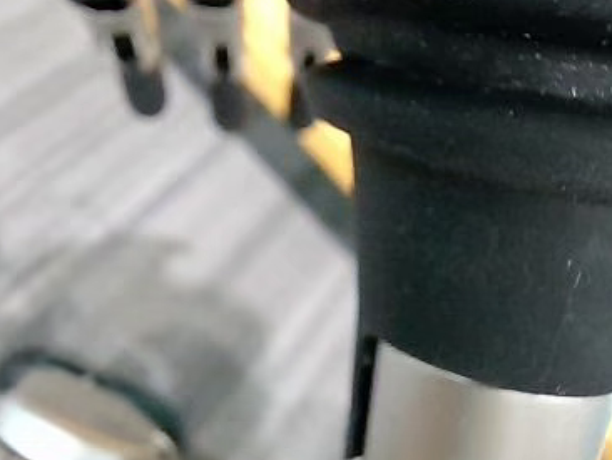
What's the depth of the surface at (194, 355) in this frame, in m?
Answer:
0.562 m
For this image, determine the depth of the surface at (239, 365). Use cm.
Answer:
58.2 cm
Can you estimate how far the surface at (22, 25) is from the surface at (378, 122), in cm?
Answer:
63.0 cm
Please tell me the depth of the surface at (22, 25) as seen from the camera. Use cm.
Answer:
55.5 cm
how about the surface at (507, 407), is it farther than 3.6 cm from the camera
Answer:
Yes
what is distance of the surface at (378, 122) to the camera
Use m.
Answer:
0.072 m
